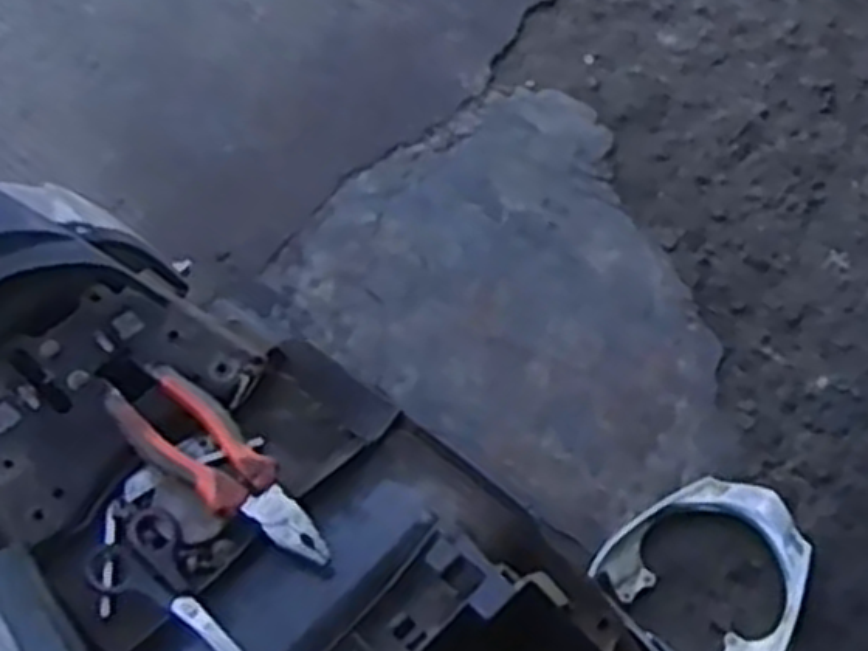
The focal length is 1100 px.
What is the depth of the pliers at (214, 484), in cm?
72.2
